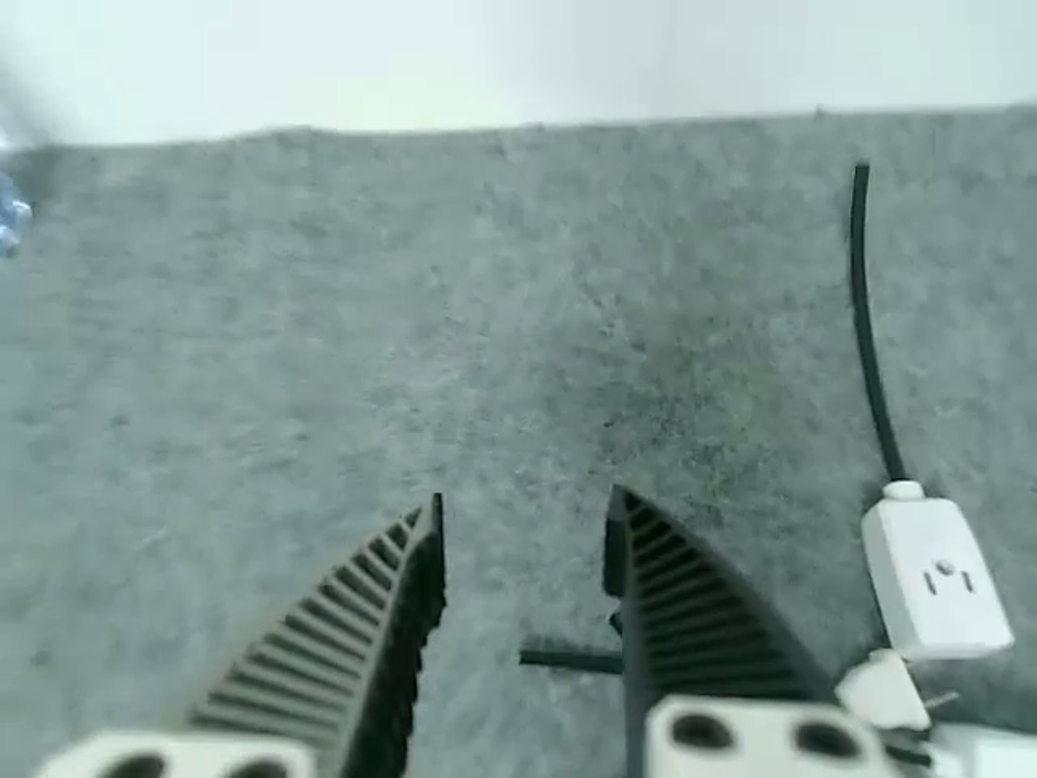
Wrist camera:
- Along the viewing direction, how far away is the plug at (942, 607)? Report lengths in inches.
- I'd estimate 9.2 in.
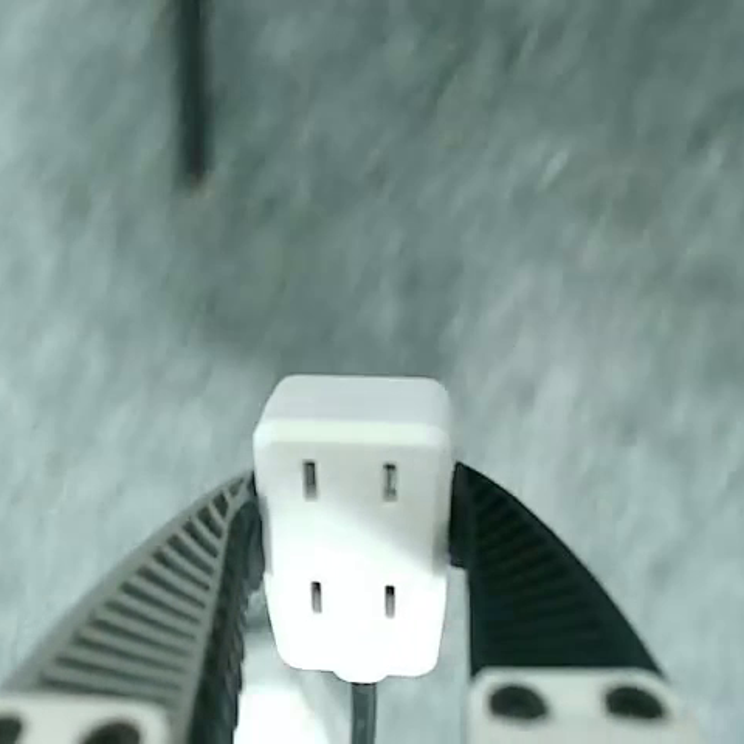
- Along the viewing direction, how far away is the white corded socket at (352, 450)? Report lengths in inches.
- I'd estimate 4.2 in.
